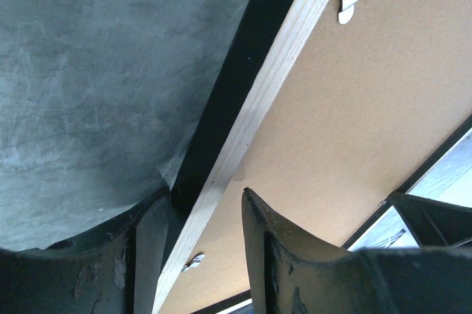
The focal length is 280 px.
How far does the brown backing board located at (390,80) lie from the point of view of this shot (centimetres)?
17.7
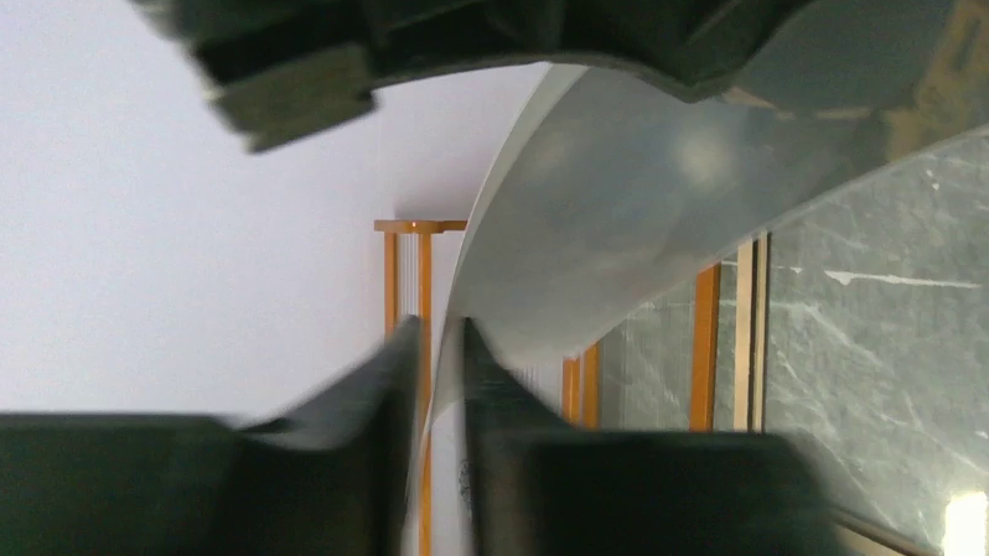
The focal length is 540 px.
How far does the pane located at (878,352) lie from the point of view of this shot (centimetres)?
41.5
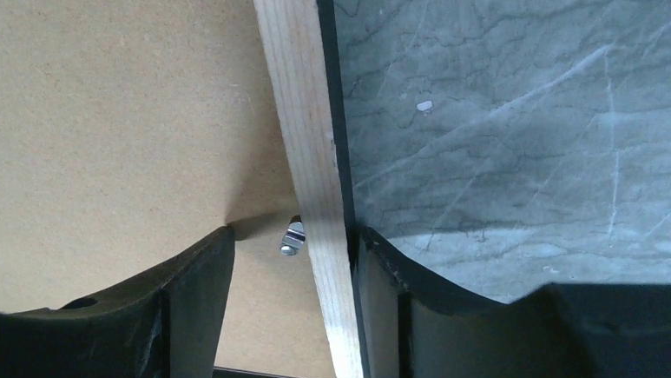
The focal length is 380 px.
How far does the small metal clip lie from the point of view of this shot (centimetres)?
14.8
